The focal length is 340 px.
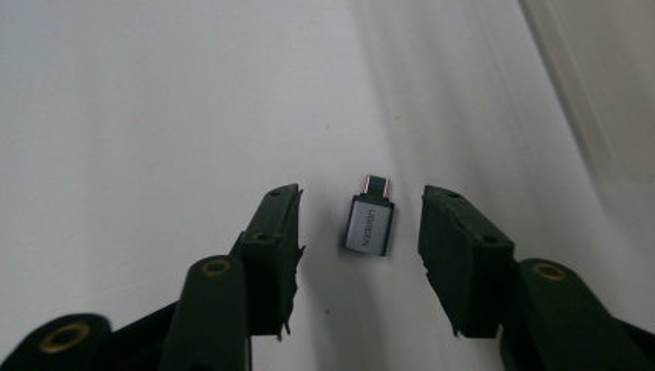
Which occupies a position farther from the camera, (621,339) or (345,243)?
(345,243)

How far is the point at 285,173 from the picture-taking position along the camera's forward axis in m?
0.12

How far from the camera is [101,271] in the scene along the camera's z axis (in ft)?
0.39

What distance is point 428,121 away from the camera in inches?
4.89

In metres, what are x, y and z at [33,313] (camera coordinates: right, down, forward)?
(-0.104, 0.045, 0.119)

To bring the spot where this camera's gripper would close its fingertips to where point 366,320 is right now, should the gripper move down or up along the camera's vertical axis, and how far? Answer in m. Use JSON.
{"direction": "down", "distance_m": 0.039}

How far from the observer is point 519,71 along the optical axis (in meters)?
0.13

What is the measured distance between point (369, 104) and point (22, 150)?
0.14m

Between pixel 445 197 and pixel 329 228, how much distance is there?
0.04m

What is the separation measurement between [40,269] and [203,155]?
2.82 inches

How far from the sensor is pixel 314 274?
116mm

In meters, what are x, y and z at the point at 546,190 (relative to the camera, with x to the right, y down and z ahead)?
(0.077, 0.002, 0.117)

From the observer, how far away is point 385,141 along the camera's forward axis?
0.406ft

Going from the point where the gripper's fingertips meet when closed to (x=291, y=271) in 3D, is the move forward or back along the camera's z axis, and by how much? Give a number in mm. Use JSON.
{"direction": "back", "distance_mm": 31}

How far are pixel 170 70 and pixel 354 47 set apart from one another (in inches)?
2.90

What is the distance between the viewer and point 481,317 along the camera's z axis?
0.07 metres

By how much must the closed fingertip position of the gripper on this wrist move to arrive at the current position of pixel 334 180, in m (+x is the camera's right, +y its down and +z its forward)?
(-0.006, -0.008, 0.009)

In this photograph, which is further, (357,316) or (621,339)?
(357,316)

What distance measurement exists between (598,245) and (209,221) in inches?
5.32

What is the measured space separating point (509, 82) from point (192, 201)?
126 millimetres

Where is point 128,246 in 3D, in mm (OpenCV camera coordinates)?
(-72, 22, 121)

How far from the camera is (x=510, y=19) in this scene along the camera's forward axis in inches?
5.14

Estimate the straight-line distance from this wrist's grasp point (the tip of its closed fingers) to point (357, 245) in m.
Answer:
0.01

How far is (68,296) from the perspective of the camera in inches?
4.69
